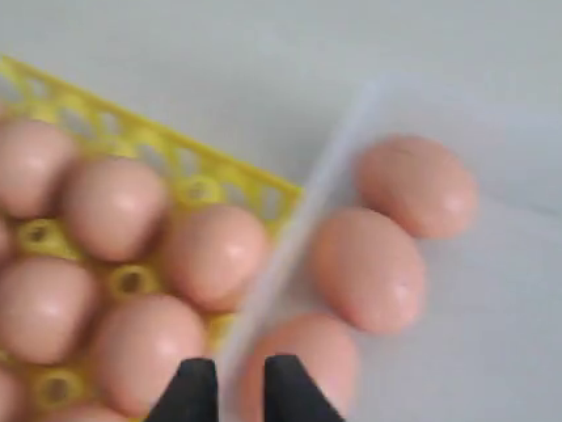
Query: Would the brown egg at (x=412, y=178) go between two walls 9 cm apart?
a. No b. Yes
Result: b
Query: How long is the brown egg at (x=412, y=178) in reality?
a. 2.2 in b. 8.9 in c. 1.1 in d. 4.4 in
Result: a
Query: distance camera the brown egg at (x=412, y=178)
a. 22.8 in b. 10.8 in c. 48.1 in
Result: b
